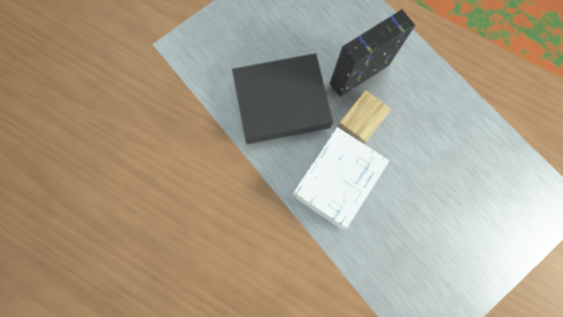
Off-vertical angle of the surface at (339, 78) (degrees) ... 0°
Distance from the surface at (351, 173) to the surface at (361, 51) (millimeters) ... 165 mm
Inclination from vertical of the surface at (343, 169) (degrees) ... 90°
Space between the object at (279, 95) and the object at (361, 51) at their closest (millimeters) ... 15 mm
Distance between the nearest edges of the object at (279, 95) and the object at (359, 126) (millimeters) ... 13 mm
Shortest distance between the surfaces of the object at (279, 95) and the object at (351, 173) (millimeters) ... 11 mm
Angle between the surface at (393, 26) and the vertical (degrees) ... 90°
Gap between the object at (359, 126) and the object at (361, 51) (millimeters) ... 15 mm
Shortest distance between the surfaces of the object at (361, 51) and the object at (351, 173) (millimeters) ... 63 mm
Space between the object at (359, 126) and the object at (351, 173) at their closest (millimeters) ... 14 mm
